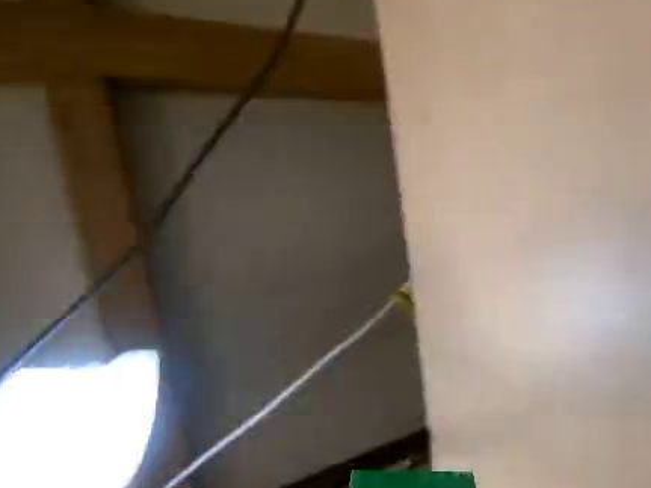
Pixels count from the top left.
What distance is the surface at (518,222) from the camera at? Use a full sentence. In camera coordinates, the surface at (518,222) has a depth of 24 cm.
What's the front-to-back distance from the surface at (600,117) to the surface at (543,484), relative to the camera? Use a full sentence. Compared with the surface at (600,117), the surface at (543,484) is farther from the lens by 5 cm.
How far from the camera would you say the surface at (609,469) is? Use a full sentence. From the lens, the surface at (609,469) is about 22 cm away.
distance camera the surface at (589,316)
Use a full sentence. The surface at (589,316) has a depth from the camera of 22 cm.
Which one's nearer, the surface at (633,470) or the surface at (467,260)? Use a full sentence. Of the surface at (633,470) and the surface at (467,260), the one in front from the camera's view is the surface at (633,470).
